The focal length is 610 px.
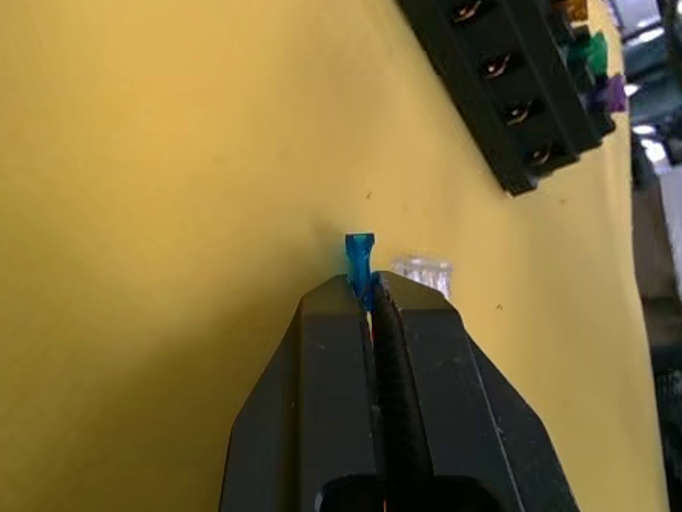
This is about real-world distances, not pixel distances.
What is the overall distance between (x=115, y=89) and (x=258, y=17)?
0.132ft

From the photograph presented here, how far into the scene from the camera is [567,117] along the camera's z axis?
7.33 inches

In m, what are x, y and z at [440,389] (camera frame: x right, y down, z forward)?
(0.011, 0.015, 0.067)

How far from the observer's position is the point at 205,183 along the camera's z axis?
9.1 cm

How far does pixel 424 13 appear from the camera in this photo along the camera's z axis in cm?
17.2

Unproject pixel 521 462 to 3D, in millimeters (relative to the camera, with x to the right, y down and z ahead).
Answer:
(18, 21, 62)

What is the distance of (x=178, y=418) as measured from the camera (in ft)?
0.252

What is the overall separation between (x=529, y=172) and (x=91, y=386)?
16.3 cm

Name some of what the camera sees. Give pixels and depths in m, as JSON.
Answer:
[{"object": "teal fuse", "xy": [358, 254], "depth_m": 0.103}]

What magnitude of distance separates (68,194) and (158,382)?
0.086ft

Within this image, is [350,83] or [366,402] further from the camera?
[350,83]

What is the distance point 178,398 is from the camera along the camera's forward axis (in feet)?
0.255

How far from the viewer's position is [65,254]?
0.071m

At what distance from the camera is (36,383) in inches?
2.57

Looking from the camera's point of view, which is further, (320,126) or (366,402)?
(320,126)

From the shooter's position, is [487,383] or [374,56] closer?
[487,383]

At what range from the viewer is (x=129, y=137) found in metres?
0.082

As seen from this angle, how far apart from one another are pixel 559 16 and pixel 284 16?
95 millimetres
